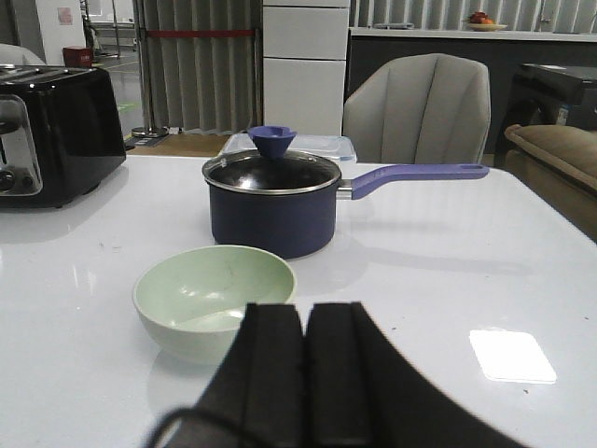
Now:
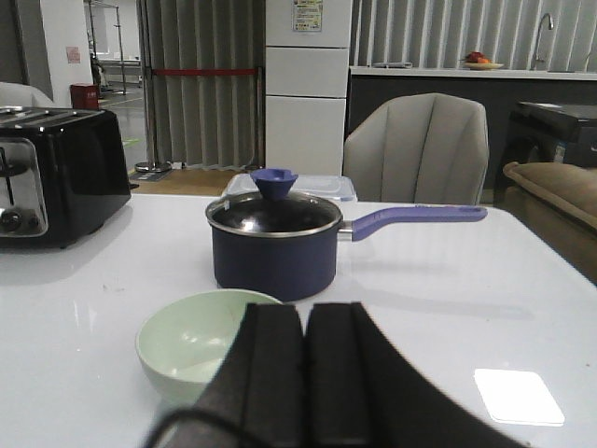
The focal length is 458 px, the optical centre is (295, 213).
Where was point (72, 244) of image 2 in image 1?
[67, 203]
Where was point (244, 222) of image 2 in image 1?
[242, 180]
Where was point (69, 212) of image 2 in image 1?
[63, 171]
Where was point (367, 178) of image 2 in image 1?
[367, 140]
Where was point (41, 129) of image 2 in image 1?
[31, 85]
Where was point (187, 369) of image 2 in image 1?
[185, 322]
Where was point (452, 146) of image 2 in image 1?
[454, 107]
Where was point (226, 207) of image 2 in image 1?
[223, 165]
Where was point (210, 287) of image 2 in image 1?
[208, 243]
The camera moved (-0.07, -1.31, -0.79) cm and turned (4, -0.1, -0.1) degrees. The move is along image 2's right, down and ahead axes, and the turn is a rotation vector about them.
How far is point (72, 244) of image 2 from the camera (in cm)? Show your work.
In image 1: (67, 203)
Lens distortion: small
With the camera's turn undone = (67, 203) rotated by (-4, 0.1, 0.1) degrees = (68, 235)
Shift in y = 235 − 244 = -9 px, too small to triangulate
Depth by eye ≈ 70.1 cm
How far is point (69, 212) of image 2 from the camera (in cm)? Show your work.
In image 1: (63, 171)
Lens distortion: small
With the camera's turn undone = (63, 171) rotated by (-4, 0.1, 0.1) degrees = (65, 203)
Shift in y = 203 − 212 = -9 px, too small to triangulate
Depth by eye ≈ 66.6 cm
